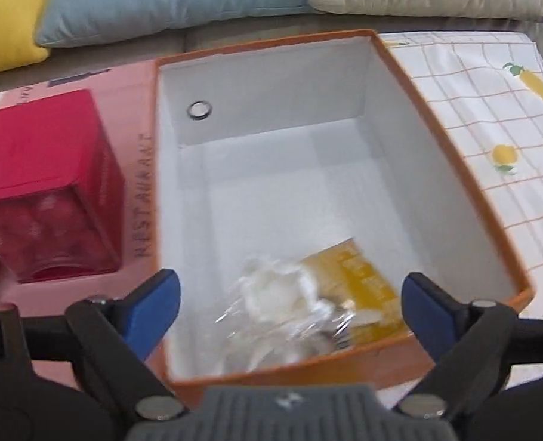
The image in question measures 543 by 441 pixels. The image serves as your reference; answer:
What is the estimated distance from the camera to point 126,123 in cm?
51.5

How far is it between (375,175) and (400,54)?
21.8 cm

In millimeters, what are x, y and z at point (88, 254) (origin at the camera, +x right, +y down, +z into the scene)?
(-164, 33, 378)

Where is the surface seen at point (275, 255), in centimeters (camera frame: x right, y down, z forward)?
(0.4, 3.1, 39.8)

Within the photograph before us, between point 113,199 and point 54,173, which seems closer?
point 54,173

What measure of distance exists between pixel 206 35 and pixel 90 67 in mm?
187

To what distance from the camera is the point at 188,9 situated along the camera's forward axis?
0.588 meters

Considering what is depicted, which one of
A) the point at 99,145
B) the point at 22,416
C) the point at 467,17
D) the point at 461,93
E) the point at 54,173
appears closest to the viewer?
the point at 22,416

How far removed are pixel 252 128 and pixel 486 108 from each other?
29.2 cm

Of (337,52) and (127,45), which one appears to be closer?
(337,52)

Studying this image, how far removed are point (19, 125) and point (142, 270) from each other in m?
0.172

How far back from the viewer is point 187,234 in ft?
1.362

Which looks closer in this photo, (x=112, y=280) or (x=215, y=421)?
(x=215, y=421)

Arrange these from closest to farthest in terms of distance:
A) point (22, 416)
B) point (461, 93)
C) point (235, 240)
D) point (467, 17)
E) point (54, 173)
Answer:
point (22, 416), point (54, 173), point (235, 240), point (461, 93), point (467, 17)

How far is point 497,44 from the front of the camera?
1.850 feet

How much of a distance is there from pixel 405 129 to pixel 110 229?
0.277m

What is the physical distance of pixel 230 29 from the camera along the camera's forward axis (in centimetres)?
64.0

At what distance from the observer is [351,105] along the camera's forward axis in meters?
0.476

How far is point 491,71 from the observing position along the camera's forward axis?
540 millimetres

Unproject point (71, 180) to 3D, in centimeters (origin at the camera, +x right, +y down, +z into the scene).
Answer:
(-14.7, -2.6, 30.5)

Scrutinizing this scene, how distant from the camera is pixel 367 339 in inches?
10.83

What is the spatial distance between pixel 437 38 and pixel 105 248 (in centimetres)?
52.5

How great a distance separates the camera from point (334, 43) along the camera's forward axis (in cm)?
41.0
